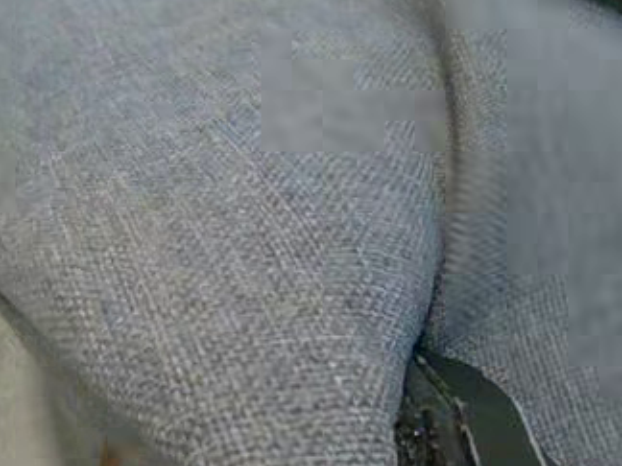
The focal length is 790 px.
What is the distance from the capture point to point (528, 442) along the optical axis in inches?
2.80

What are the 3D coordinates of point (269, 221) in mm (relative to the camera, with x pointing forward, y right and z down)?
(90, -5, -1)

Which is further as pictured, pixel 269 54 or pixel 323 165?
pixel 269 54

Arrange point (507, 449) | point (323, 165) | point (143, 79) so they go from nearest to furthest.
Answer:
point (507, 449)
point (323, 165)
point (143, 79)

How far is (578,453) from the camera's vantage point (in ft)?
0.321

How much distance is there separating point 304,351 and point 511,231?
5.2 centimetres

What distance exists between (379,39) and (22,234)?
69 millimetres

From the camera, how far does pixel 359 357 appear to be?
7.5 centimetres

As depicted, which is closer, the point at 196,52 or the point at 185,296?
the point at 185,296

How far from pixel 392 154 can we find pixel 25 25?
90mm

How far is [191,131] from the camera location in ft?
0.353

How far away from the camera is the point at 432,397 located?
7.6cm

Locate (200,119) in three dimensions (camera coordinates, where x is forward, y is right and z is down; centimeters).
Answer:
(11.0, -1.5, -1.6)

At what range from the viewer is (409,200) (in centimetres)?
9.9

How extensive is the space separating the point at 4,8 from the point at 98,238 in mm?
104

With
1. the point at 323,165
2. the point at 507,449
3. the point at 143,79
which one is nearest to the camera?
the point at 507,449

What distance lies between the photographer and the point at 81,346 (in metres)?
0.080

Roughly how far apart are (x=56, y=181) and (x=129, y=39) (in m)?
0.044

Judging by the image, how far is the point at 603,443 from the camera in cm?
9.9

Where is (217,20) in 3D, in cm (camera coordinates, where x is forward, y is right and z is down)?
(13.9, -1.6, -3.7)

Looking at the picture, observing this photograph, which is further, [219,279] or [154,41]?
[154,41]

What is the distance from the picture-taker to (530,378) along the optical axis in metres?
0.104

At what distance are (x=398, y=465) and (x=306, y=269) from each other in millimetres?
24
